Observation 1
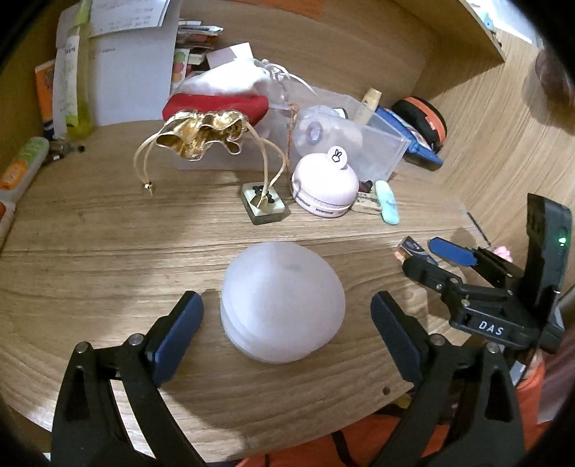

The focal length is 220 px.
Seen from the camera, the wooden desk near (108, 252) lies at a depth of 11.8 centimeters.
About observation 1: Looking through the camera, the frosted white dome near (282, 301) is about 9.6 centimeters away.
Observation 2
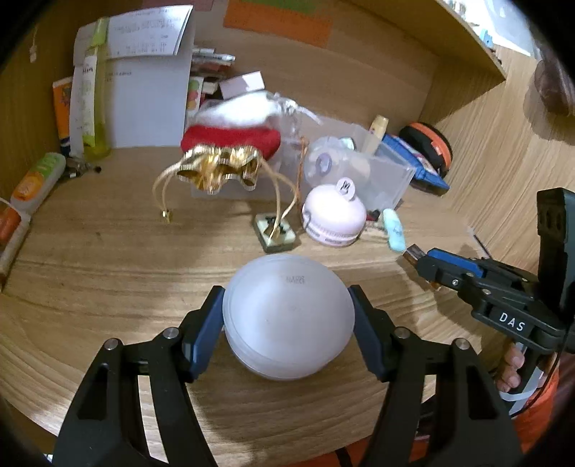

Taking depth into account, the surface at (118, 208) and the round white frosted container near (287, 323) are 19.8 centimeters apart.
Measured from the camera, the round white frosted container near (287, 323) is 8.6 centimeters away.
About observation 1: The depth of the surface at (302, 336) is 9.0 centimeters.
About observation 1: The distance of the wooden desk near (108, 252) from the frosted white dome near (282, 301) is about 12.7 centimeters.
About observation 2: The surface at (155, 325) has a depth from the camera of 11.0 centimeters.
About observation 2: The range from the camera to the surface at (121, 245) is 14.4 centimeters.
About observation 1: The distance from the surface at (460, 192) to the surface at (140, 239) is 54.3 centimeters.
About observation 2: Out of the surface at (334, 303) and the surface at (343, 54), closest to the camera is the surface at (334, 303).
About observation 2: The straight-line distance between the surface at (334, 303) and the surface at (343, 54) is 48.7 centimeters.
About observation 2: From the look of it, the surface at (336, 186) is 19.9 centimeters from the camera.
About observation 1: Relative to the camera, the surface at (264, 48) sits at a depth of 31.2 centimeters.
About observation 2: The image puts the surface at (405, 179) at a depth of 24.0 centimeters.
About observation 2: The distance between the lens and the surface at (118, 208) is 17.3 centimeters.
